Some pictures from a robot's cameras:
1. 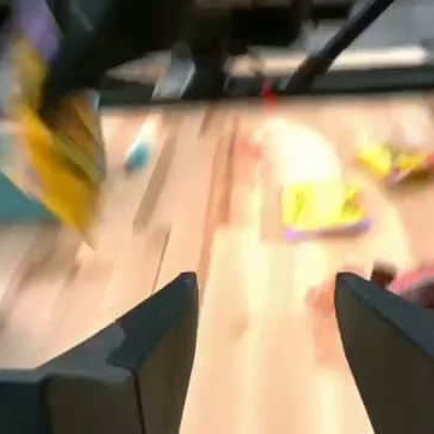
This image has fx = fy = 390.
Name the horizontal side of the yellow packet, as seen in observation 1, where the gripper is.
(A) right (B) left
(B) left
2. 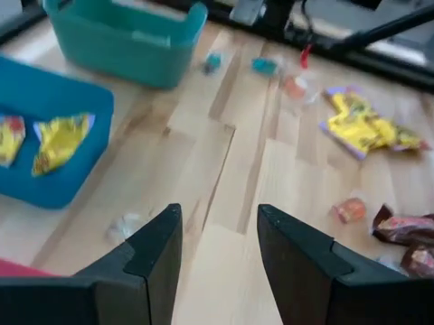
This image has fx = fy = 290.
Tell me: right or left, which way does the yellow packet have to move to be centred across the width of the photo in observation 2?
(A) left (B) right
(B) right
